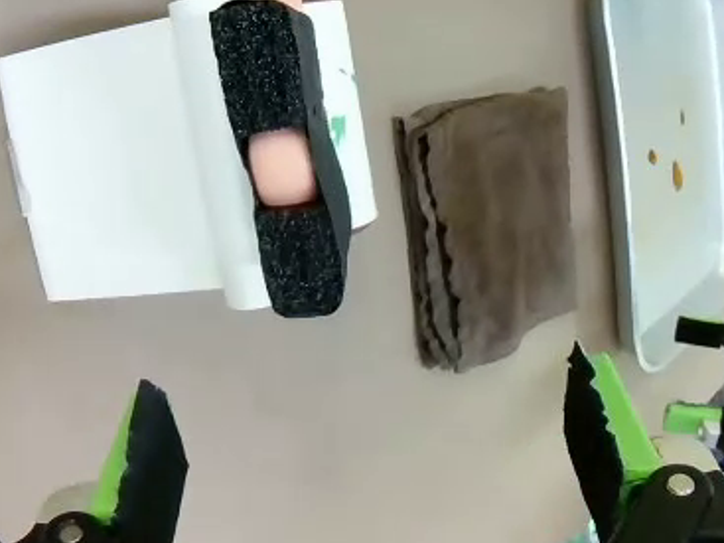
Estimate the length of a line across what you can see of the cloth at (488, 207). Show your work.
Physical span ≈ 17.2 cm
Endpoints: (478, 99), (504, 357)
Span in the image = sqrt((504 - 478)^2 + (357 - 99)^2) = 259 px
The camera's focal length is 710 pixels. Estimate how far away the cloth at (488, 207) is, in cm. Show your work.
Depth = focal length * physical span / span in the image = 710 * 17.2 / 259 = 47.2 cm
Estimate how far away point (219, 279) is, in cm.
25.7
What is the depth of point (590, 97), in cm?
55.3
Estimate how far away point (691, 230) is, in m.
0.706
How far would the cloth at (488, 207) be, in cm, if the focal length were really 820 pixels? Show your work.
Depth = focal length * physical span / span in the image = 820 * 17.2 / 259 = 54.5 cm
